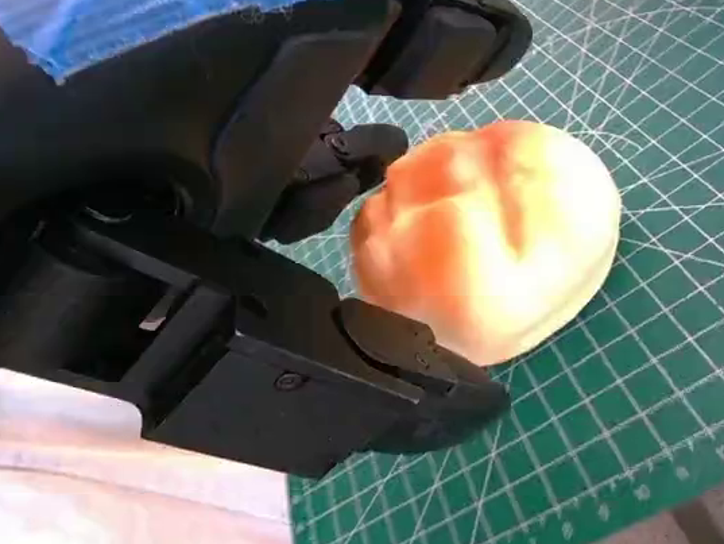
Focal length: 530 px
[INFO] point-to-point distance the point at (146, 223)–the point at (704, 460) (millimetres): 123
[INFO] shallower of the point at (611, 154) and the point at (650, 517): point at (650, 517)
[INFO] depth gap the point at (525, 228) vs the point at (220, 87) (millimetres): 71
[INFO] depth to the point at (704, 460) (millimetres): 116
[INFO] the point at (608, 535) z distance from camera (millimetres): 121
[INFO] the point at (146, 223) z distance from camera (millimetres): 64
